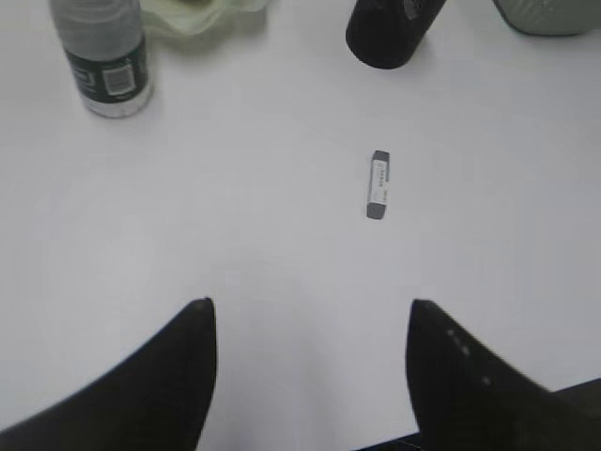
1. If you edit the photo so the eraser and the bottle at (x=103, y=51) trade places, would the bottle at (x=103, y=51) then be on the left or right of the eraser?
right
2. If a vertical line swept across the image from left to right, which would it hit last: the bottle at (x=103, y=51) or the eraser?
the eraser
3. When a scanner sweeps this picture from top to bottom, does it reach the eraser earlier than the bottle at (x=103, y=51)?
no
